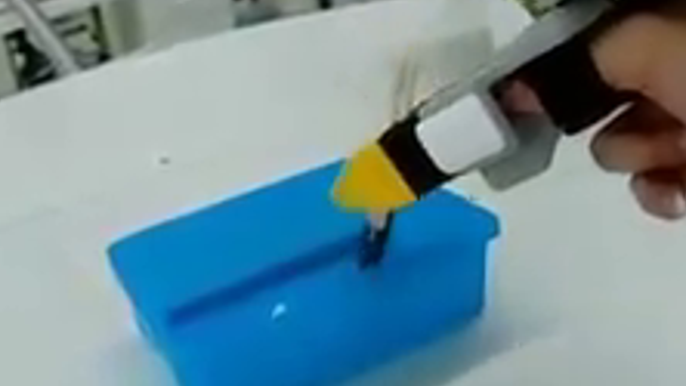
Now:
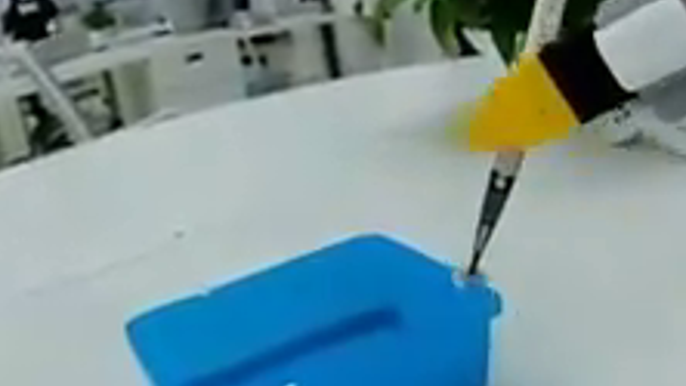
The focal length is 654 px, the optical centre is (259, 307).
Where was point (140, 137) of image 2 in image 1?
[124, 70]
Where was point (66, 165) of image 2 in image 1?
[50, 99]
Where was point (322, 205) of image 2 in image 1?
[313, 132]
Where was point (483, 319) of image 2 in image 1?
[480, 241]
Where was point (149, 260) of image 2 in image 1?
[136, 189]
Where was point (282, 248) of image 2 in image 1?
[271, 174]
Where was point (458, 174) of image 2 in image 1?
hidden
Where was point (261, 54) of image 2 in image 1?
out of view
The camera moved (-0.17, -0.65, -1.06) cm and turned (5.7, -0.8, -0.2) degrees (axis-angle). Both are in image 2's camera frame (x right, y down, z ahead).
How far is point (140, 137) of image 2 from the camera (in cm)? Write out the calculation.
Match in image 1: (124, 70)
Lens distortion: too large to triangulate
Depth: about 101.2 cm
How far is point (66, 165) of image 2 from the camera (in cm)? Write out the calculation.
Match in image 1: (50, 99)
Lens distortion: too large to triangulate
Depth: about 94.2 cm
